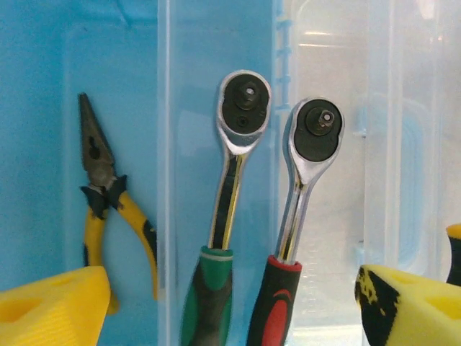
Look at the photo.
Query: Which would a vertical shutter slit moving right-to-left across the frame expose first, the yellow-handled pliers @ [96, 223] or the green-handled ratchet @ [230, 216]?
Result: the green-handled ratchet
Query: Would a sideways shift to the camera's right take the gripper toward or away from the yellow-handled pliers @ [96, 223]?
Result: away from
